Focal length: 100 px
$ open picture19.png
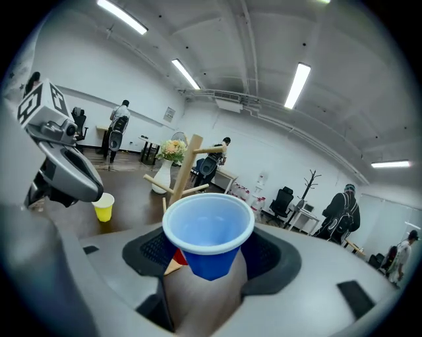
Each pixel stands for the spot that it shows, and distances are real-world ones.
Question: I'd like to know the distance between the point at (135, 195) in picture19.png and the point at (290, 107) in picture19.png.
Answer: Approx. 9.2 ft.

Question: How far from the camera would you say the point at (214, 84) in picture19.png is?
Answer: Approx. 8.7 ft.

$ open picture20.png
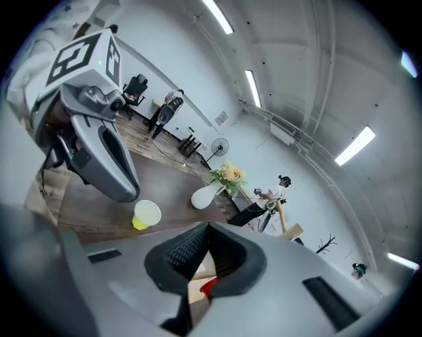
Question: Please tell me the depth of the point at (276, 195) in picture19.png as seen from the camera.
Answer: Approx. 8.7 ft.

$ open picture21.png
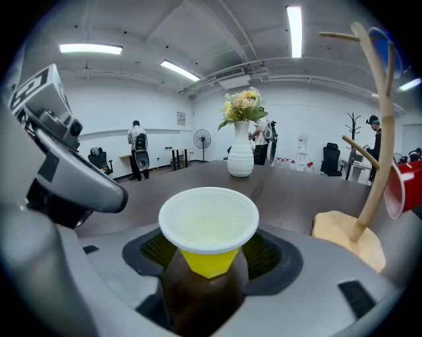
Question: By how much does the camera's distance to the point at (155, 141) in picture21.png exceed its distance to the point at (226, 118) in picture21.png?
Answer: Approx. 8.9 ft.

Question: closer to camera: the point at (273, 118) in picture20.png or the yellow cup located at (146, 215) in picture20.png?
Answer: The yellow cup located at (146, 215) in picture20.png.

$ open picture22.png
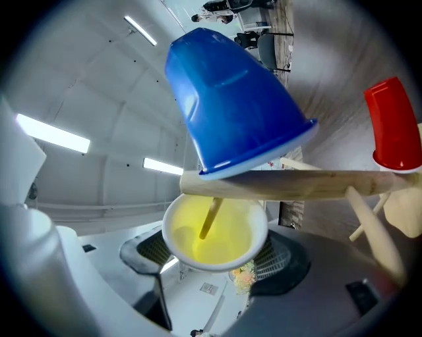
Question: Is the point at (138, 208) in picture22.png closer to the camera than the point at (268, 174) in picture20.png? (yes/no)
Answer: Yes.

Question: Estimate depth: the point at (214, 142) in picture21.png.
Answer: Approx. 12.1 ft.

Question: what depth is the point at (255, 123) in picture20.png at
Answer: Approx. 11.8 ft.

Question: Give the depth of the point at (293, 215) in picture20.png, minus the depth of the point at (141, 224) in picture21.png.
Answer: 6.7 ft.

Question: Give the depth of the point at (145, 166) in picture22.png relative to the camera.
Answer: Approx. 5.3 ft.

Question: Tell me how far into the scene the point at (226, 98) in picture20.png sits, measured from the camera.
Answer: Approx. 10.4 ft.

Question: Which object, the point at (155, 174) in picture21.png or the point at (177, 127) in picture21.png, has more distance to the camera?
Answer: The point at (177, 127) in picture21.png.

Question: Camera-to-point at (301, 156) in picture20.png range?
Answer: Approx. 8.1 ft.

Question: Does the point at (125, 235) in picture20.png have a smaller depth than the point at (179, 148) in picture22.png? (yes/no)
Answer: Yes.

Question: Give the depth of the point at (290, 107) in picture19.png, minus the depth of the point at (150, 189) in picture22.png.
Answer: -2.9 ft.

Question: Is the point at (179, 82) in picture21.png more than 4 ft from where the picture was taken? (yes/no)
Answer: Yes.

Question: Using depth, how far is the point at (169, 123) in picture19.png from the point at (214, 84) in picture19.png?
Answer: Approx. 7.5 ft.

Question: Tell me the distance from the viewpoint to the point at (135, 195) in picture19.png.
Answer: Approx. 1.3 ft.

